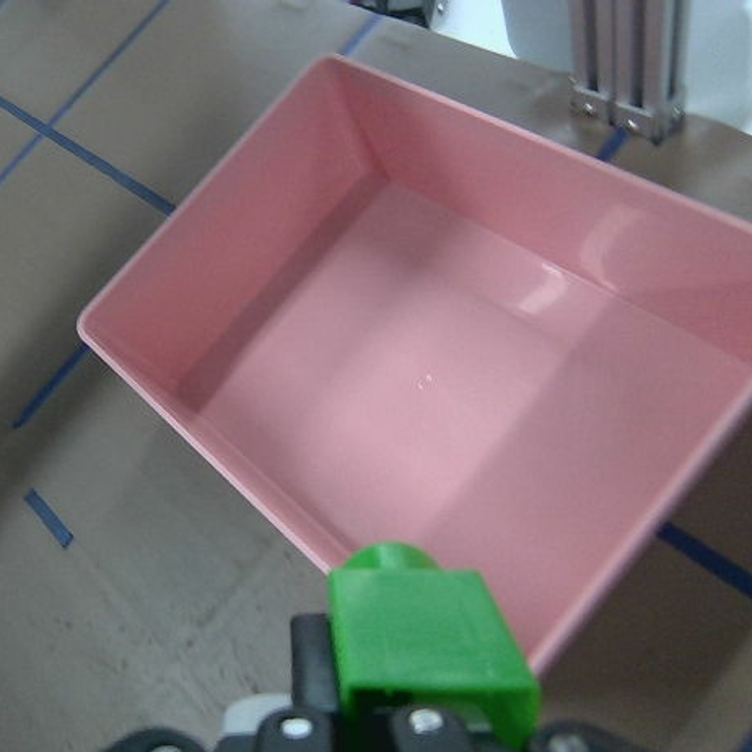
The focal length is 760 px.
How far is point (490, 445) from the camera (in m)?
0.442
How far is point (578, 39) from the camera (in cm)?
46.1
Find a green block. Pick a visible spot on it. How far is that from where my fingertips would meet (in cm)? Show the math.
Where the fingertips would meet: pixel (340, 663), depth ~ 16.0 cm
Green block: pixel (420, 633), depth ~ 13.5 cm
Ahead = object depth - fingertip depth = 13.5 - 16.0 = -2.5 cm
Right of the fingertips ~ 1.2 cm
Down from the fingertips ~ -1.4 cm
Total distance = sqrt(ahead**2 + right**2 + down**2) = sqrt((-2.5)**2 + 1.2**2 + (-1.4)**2) = 3.1 cm
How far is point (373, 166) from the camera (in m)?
0.548
